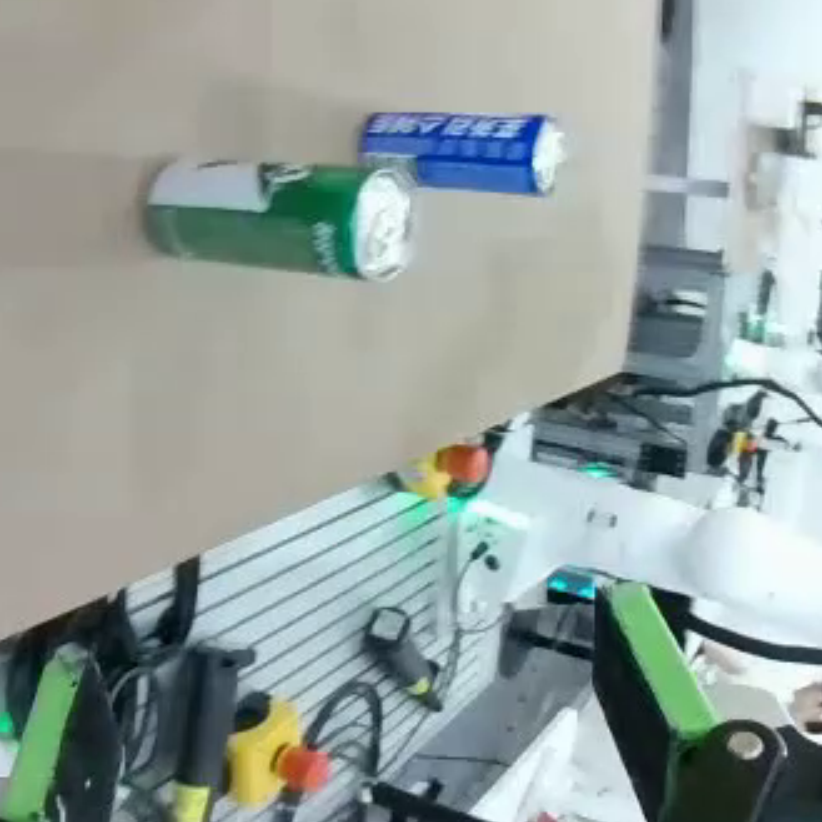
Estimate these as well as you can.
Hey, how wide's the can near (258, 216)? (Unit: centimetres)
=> Roughly 4.7 cm.
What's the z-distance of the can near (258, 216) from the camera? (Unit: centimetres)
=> 40.6 cm or so.
